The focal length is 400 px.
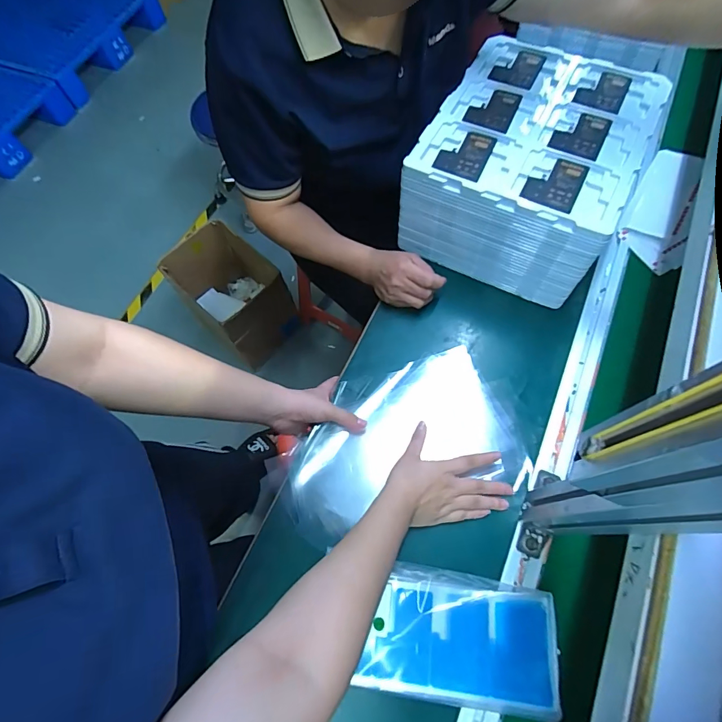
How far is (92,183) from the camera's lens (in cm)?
176.5

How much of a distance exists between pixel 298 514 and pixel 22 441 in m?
0.365

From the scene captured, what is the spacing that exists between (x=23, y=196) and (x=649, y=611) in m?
2.347

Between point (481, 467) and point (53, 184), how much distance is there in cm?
213.1

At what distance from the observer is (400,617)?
450 millimetres

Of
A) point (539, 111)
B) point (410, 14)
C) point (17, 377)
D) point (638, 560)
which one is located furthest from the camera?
point (539, 111)

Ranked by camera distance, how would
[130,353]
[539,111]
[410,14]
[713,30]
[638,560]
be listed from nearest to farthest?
[638,560]
[130,353]
[713,30]
[410,14]
[539,111]

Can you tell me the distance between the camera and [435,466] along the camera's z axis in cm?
50.7

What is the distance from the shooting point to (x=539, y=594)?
0.446 metres

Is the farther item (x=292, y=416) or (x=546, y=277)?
(x=546, y=277)

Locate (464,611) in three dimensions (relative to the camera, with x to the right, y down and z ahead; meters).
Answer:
(0.116, 0.281, 0.450)

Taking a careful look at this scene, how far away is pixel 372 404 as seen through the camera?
55.9 cm

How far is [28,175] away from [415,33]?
1942 mm

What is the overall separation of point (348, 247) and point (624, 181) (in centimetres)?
38.1

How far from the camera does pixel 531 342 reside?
0.604 m

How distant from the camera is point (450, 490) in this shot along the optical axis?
1.648 feet

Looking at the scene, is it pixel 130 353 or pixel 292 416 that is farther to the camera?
pixel 292 416

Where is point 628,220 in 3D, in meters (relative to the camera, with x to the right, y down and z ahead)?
(0.441, -0.232, 0.664)

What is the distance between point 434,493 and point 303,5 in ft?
1.943

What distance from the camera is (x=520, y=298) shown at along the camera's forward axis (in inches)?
24.91

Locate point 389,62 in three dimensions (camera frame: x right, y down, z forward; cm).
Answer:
(3.8, -39.5, 53.2)

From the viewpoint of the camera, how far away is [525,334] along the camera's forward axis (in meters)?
0.609

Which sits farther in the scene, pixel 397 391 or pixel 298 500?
pixel 397 391
